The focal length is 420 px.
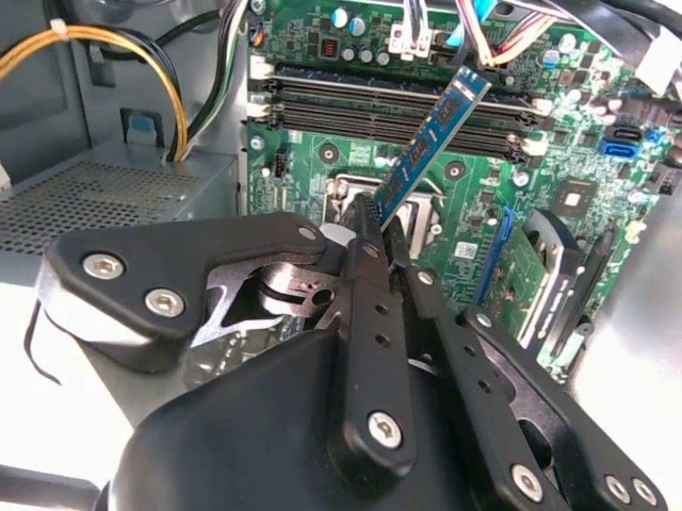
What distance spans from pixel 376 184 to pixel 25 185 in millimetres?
185

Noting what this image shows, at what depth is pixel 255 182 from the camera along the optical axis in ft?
0.879

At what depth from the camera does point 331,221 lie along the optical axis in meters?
0.271

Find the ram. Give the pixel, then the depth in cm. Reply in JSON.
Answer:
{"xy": [432, 138], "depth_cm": 14.6}

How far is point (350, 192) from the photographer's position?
260 mm

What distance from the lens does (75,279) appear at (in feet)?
0.228

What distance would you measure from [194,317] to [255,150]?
0.198m

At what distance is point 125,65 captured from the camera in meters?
0.249

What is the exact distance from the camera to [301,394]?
74 mm

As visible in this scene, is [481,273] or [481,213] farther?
[481,273]

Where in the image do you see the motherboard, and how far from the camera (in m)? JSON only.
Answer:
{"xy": [320, 159], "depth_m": 0.255}

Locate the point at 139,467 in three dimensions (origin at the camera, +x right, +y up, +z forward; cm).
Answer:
(-2.6, -2.8, 5.3)

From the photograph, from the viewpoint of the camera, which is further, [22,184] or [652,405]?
[652,405]

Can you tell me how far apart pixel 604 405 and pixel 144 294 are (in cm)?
31.0

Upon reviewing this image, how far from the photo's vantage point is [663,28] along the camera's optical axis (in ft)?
0.483

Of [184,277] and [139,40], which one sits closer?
[184,277]

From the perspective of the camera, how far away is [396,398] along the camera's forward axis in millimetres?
73

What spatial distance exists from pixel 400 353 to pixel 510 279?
0.174m

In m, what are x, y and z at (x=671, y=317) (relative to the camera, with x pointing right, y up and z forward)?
(0.188, -0.037, 0.235)
